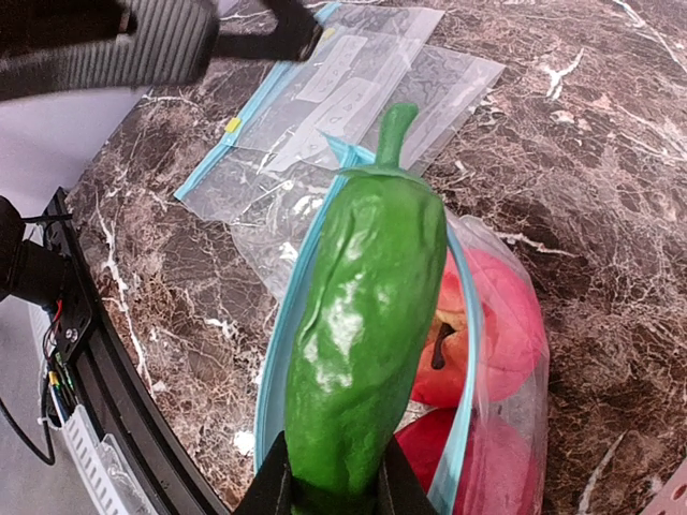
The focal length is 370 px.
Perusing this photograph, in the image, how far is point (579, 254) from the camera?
6.56 inches

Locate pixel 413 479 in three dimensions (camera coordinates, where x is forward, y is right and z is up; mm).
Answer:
(67, 17, -46)

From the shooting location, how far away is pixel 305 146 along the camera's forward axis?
0.866ft

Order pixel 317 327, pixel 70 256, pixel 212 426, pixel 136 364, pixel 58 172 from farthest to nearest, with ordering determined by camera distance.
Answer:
pixel 58 172
pixel 70 256
pixel 136 364
pixel 212 426
pixel 317 327

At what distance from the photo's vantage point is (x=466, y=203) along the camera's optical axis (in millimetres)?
203

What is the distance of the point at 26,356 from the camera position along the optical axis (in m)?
0.34

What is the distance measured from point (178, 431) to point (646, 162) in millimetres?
352

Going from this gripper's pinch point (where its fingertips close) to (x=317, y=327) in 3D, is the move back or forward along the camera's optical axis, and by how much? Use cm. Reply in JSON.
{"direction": "back", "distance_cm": 2.8}

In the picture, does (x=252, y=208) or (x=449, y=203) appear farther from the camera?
(x=252, y=208)

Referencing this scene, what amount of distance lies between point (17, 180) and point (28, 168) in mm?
25

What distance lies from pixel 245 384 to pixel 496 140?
0.722 ft

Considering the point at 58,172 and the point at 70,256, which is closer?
the point at 70,256

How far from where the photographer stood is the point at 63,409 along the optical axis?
276 mm

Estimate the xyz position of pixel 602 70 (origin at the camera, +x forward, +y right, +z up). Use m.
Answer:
(0.196, 0.198, 0.138)

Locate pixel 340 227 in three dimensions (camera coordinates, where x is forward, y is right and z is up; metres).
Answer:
(0.065, 0.001, 0.005)

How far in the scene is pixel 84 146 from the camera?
1.485 feet

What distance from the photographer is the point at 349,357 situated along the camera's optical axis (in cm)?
6.3

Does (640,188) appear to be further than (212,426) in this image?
No

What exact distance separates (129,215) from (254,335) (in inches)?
8.37

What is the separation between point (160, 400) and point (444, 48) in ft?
1.14

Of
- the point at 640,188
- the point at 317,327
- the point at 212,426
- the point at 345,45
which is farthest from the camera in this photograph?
the point at 345,45

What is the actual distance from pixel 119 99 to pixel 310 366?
0.56m

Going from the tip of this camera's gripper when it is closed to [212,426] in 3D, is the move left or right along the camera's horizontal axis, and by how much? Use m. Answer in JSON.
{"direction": "left", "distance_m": 0.078}

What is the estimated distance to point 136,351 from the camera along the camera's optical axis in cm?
26.1

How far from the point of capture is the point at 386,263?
61 mm

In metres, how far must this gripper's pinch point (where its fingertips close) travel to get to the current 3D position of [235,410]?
0.14

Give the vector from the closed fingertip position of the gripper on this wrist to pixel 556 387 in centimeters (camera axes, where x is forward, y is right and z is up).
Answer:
(5.5, 10.8, -1.1)
